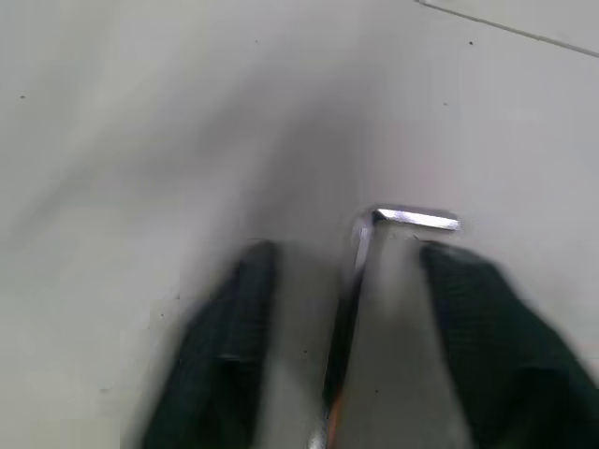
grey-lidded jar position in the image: No grey-lidded jar in this image.
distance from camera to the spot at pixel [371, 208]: 10.6 cm.
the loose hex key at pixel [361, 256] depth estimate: 10.2 cm.
